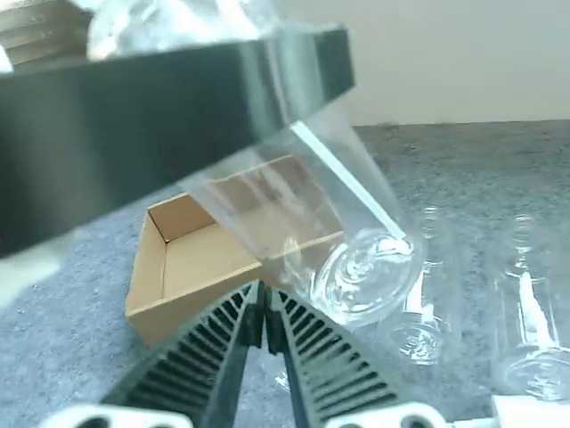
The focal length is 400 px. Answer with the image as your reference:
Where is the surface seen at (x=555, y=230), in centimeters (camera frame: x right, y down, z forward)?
(17.1, 1.1, 26.5)

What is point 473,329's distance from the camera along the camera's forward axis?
22.3 cm

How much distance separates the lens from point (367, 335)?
9.33 inches

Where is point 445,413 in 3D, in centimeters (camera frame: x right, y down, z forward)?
(7.1, 9.4, 19.1)

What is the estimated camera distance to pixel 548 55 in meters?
0.345

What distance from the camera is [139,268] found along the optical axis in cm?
29.9

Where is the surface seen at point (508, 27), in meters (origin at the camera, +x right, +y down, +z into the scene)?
(0.184, -0.162, 0.348)

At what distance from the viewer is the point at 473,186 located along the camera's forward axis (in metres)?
0.328

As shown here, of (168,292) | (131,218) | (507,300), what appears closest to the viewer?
(507,300)

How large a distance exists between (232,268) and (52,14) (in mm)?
510

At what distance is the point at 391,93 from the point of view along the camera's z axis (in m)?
0.438

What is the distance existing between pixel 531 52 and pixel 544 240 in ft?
0.612

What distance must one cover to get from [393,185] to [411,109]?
122 mm

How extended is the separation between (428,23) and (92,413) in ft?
1.340

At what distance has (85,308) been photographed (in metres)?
0.340

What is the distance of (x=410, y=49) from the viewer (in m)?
0.401

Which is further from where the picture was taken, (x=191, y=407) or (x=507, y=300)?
(x=507, y=300)

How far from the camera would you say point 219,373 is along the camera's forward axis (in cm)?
8.9

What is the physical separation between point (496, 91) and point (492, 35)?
2.06 inches

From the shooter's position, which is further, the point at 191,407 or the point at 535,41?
the point at 535,41

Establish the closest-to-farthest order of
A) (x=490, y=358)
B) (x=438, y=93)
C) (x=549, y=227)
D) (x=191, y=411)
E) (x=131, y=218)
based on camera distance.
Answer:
(x=191, y=411) → (x=490, y=358) → (x=549, y=227) → (x=438, y=93) → (x=131, y=218)

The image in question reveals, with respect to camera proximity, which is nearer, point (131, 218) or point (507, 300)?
point (507, 300)

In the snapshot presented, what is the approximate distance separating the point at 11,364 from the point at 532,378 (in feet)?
1.153
